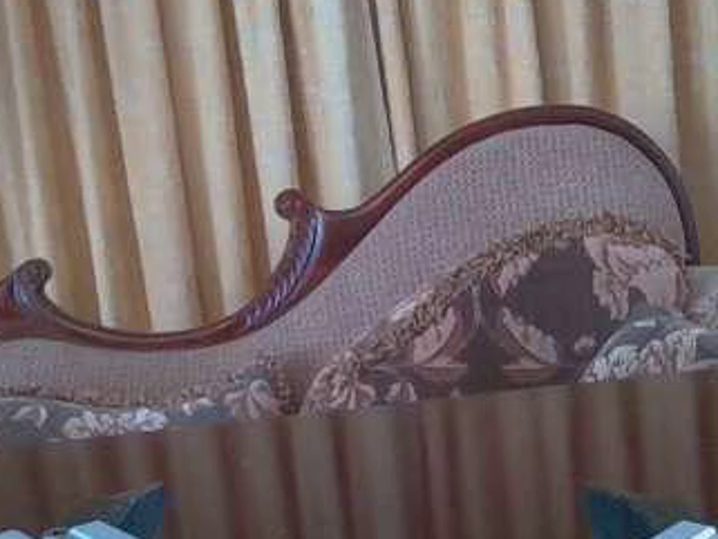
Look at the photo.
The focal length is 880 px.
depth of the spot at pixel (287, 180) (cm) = 226
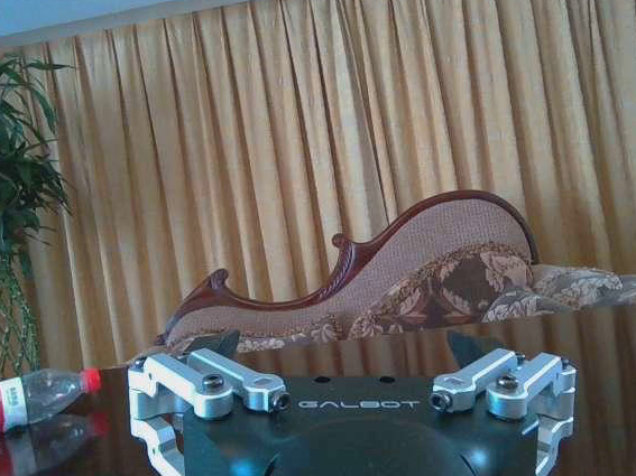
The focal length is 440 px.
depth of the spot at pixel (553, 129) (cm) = 234
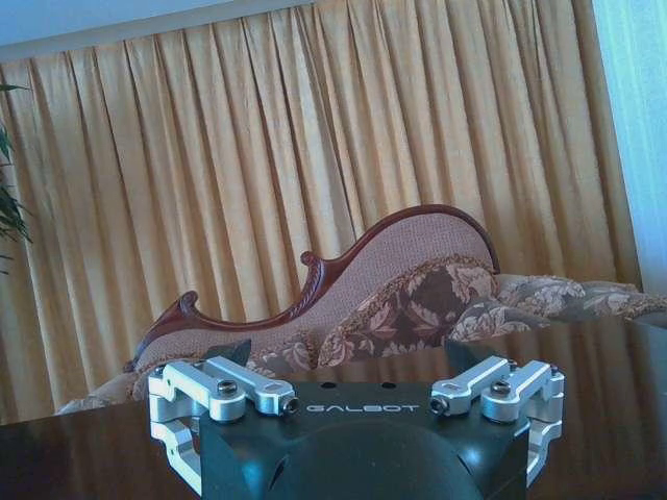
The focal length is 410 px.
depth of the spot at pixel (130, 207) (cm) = 233
